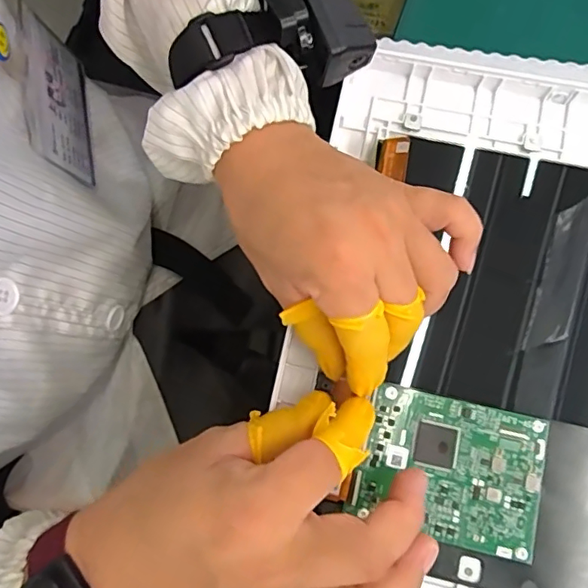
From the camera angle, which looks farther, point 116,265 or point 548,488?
point 116,265

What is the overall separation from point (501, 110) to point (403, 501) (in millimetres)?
232

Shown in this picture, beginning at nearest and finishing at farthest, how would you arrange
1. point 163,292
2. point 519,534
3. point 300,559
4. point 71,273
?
point 300,559 → point 519,534 → point 71,273 → point 163,292

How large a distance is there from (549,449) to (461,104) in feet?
0.660

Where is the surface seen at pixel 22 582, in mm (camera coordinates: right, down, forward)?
(-118, 125, 232)

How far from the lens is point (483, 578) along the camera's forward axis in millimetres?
272

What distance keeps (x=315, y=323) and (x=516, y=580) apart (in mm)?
164

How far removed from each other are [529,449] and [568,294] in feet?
3.111

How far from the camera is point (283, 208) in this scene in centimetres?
22.6

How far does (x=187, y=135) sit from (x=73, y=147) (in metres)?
0.125

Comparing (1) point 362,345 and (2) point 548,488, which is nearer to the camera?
(1) point 362,345

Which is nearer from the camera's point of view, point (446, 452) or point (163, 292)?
point (446, 452)

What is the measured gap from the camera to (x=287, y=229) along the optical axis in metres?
0.225

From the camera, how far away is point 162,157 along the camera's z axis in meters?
0.273

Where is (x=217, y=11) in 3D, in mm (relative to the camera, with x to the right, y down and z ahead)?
(-37, -137, 253)

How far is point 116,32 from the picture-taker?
27.6 centimetres

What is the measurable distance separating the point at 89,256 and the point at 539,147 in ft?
0.917

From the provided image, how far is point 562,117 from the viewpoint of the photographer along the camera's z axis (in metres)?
0.315

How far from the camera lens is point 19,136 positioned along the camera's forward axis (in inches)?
11.26

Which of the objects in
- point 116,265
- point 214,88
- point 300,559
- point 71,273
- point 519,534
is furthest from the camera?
point 116,265

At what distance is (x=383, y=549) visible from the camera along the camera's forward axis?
8.58 inches

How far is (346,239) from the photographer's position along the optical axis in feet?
0.713

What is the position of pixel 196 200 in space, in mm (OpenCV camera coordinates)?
(-92, -87, 491)
